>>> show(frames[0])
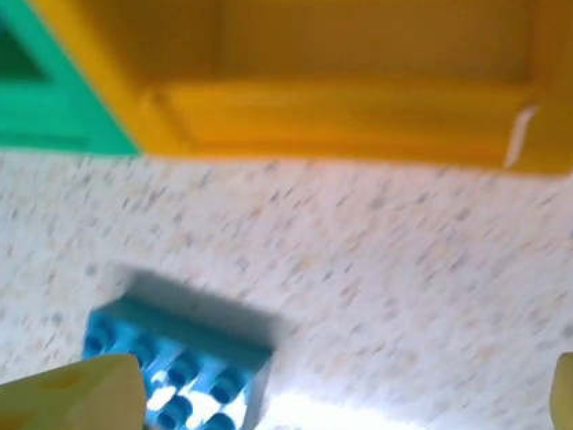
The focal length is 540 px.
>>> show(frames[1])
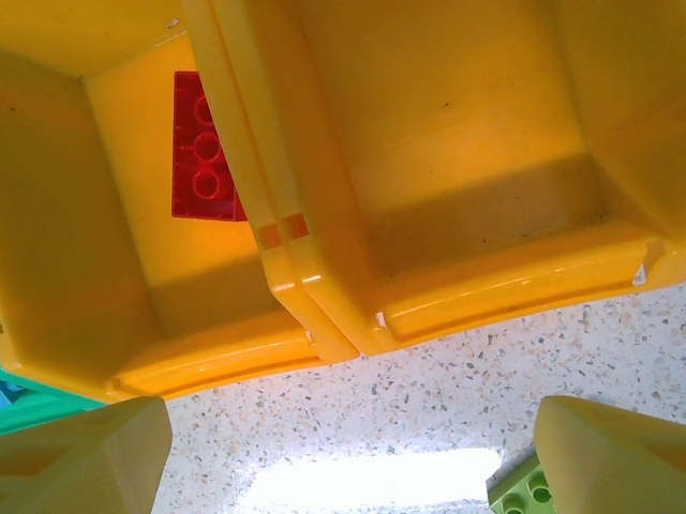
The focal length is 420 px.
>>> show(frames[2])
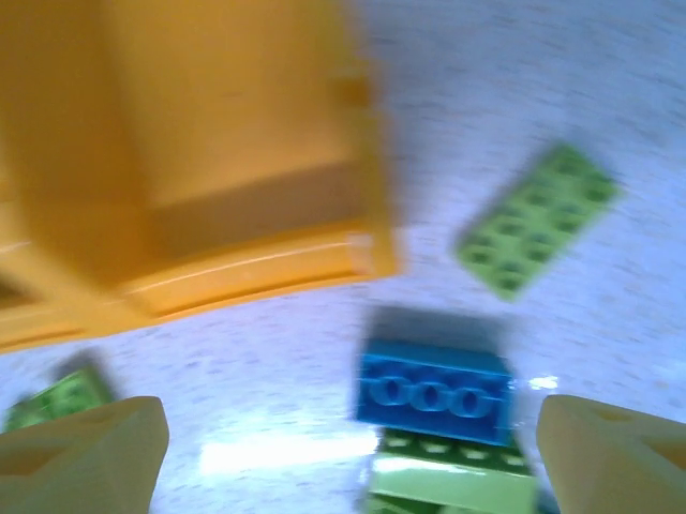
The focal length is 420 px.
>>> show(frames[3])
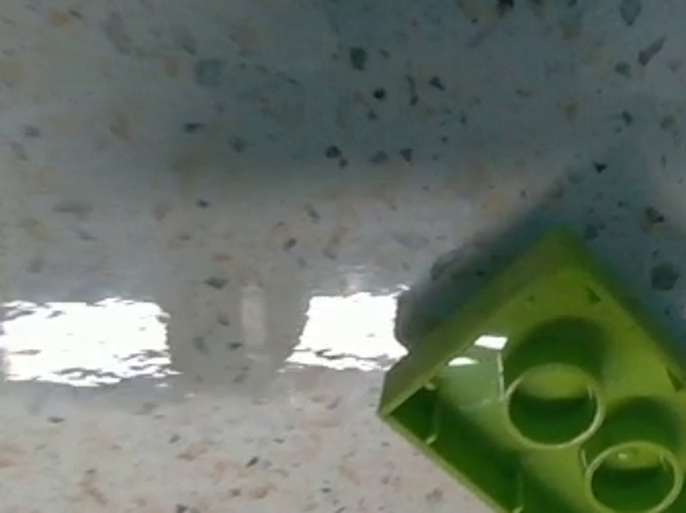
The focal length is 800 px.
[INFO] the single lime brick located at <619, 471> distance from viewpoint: 10.4 cm.
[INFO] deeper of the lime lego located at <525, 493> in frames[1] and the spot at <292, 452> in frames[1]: The spot at <292, 452> in frames[1].
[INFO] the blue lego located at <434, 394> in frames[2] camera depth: 17.5 cm.
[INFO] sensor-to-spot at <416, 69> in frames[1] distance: 18.4 cm.
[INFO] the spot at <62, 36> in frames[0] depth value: 12.6 cm.
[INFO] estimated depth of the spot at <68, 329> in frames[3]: 11.7 cm.
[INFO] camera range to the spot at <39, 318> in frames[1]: 16.1 cm.
